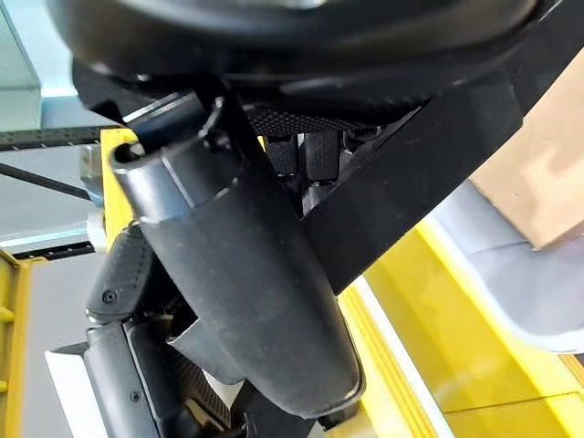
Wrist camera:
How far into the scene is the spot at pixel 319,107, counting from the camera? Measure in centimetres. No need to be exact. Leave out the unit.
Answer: 6
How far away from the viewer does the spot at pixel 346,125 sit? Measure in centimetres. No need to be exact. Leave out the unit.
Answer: 7
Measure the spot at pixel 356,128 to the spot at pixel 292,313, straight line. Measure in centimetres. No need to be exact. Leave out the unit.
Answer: 5
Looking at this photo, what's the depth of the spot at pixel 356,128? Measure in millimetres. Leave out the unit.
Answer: 78
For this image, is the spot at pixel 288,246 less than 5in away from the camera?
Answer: Yes
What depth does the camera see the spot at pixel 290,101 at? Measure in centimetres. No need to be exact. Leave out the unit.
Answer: 6
